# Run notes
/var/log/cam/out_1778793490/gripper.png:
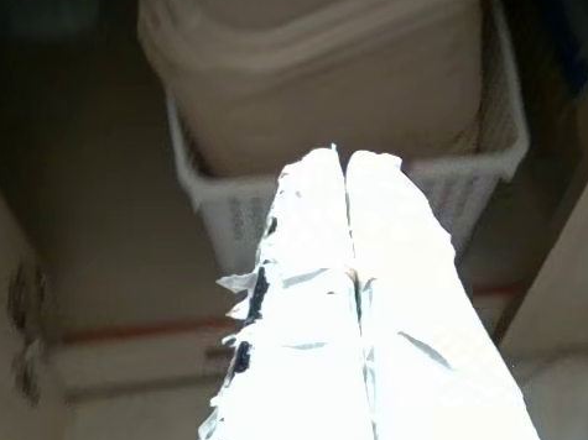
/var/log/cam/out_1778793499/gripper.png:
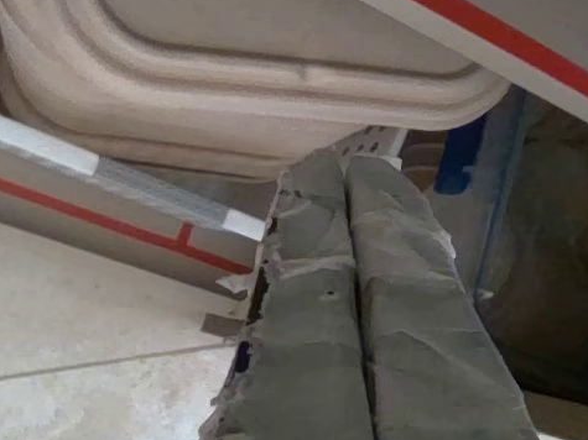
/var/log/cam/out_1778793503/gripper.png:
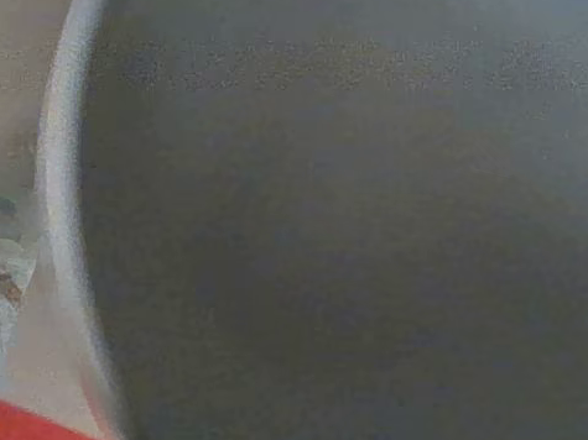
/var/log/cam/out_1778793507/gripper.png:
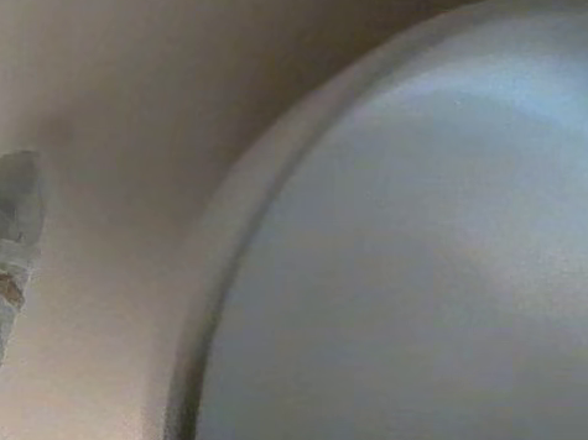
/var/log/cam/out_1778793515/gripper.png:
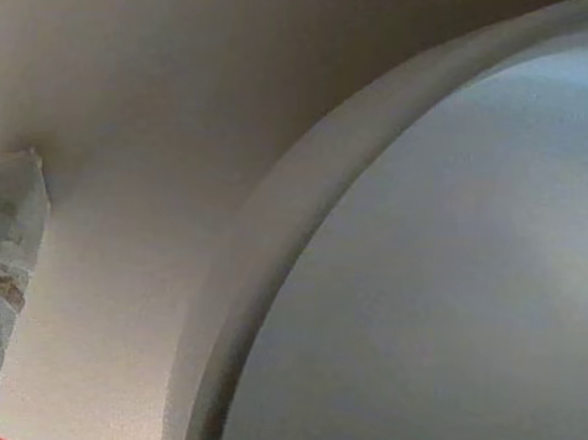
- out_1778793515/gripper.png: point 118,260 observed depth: 12.9 cm
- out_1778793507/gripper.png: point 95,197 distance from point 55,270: 1.3 cm
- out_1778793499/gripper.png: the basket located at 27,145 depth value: 41.1 cm
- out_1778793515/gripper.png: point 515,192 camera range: 13.3 cm
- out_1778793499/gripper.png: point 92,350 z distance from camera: 70.0 cm
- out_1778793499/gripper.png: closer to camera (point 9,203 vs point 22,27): point 22,27
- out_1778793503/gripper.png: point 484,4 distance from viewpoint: 13.3 cm
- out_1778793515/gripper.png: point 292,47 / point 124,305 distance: 5.1 cm
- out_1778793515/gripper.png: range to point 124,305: 13.0 cm
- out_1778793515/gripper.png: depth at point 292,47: 13.7 cm
